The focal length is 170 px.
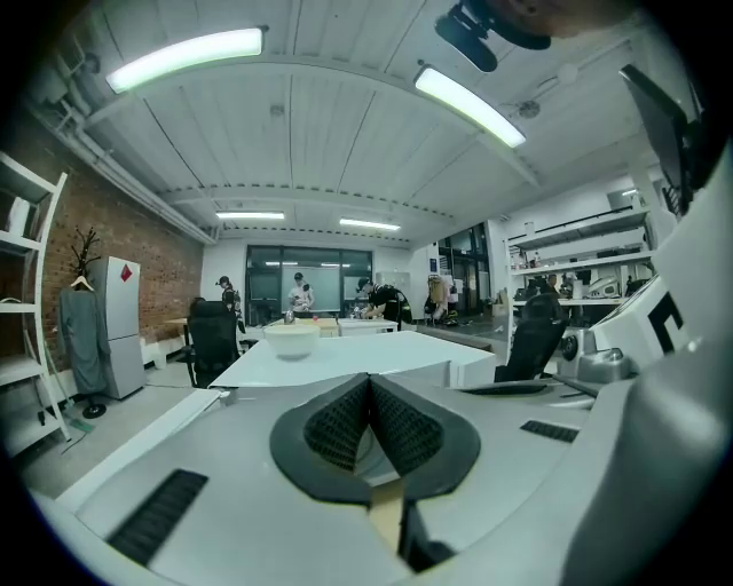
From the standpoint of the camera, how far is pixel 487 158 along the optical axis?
1.664 meters

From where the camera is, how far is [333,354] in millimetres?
320

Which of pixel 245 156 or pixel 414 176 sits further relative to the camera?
pixel 414 176

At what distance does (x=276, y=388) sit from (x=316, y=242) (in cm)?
455.5

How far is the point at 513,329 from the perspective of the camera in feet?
6.769

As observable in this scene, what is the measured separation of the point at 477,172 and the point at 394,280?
125.31 inches

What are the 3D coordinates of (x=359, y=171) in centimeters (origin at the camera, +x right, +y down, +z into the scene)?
(-11.2, -169.9, 215.8)

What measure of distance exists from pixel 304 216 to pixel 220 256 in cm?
240.7

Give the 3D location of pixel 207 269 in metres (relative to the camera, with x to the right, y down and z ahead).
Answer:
(-3.917, -0.528, 3.359)

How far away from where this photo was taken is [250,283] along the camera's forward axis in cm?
393.0

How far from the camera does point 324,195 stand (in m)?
2.583

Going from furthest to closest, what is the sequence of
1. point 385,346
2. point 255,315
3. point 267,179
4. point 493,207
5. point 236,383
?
1. point 255,315
2. point 493,207
3. point 267,179
4. point 385,346
5. point 236,383

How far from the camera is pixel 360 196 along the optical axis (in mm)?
2781

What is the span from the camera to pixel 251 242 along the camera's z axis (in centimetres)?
384.3

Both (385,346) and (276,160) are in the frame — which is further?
(276,160)

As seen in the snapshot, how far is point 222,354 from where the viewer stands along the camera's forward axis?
136.3cm

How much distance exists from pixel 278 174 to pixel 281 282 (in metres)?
2.793

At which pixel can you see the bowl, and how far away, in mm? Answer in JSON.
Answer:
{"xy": [292, 335], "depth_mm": 270}
